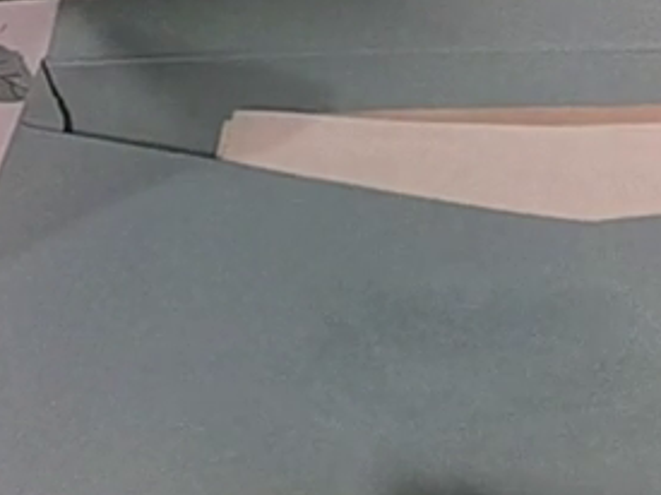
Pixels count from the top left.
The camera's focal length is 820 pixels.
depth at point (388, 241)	0.118 meters
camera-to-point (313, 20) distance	0.135 meters
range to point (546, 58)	0.116 meters
